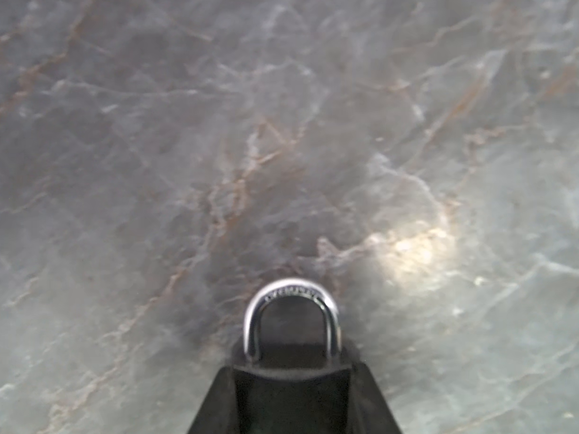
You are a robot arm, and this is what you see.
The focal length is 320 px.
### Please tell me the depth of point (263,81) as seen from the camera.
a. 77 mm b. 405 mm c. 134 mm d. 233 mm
a

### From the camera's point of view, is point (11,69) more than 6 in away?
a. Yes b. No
b

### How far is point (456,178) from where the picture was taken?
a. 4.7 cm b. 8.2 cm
b

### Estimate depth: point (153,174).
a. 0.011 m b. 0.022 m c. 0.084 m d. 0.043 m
c

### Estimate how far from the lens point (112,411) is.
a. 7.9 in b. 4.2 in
b

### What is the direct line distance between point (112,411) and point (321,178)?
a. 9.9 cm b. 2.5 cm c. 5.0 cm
a

